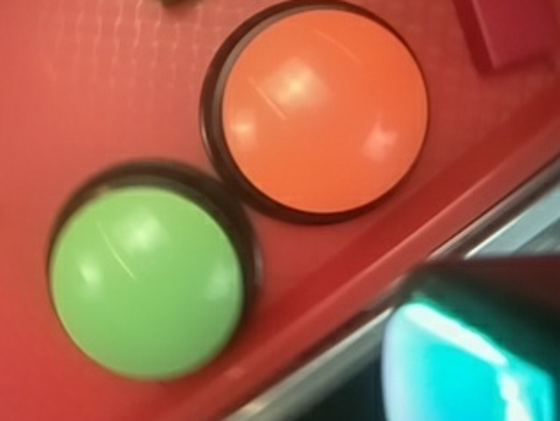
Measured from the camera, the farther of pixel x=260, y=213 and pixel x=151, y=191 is pixel x=260, y=213.
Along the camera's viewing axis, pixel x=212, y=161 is 22.8 centimeters out.
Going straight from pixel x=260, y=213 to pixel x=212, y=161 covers 2.9 centimeters.
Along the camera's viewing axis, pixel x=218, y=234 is 21.3 centimeters out.
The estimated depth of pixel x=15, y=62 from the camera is 22.8 centimeters.
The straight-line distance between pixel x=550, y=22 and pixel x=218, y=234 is 14.9 centimeters.
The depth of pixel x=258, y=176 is 21.2 centimeters.
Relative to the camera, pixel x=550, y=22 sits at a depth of 23.0 centimeters.
